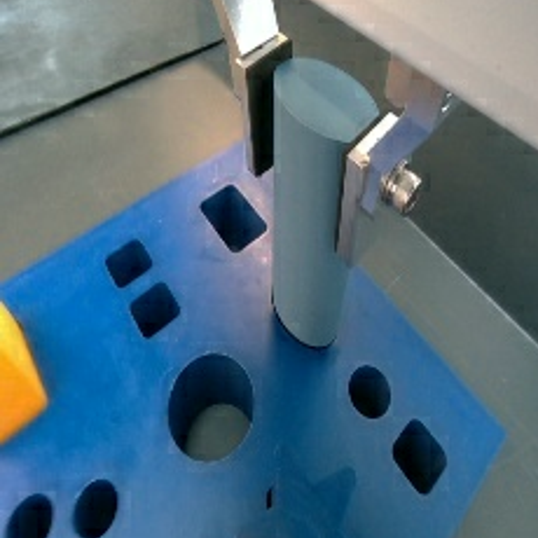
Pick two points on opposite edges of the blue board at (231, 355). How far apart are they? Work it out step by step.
True size ≈ 21.8 cm
Edges: (36, 355), (438, 355)
Size in the image = 438 − 36 = 402 px
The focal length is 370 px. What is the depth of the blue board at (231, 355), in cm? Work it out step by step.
Depth = focal length × true size ÷ size in the image = 370 × 21.8 ÷ 402 = 20.1 cm
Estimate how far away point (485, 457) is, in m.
0.181
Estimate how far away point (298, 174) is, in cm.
13.2
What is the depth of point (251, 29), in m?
0.129
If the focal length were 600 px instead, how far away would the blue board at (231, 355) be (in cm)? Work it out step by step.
Depth = focal length × true size ÷ size in the image = 600 × 21.8 ÷ 402 = 32.5 cm
